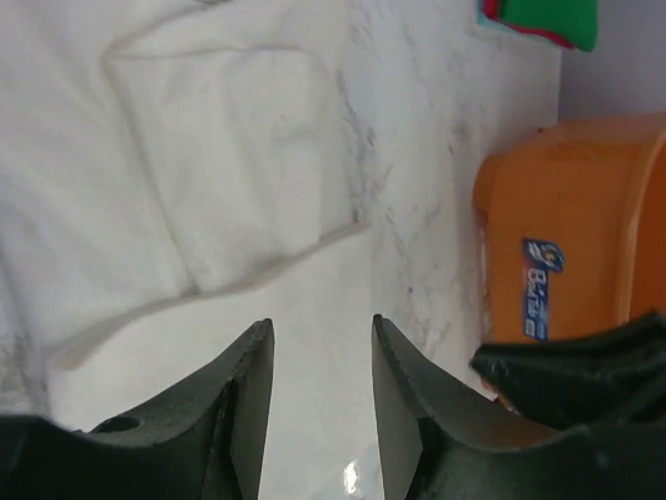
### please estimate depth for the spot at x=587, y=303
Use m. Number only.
0.480

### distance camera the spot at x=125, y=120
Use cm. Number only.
26.5

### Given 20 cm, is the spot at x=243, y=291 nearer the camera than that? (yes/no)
No

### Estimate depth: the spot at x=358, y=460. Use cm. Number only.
47.4

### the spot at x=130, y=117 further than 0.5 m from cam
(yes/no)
No

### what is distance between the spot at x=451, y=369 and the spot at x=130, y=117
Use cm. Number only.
45.5

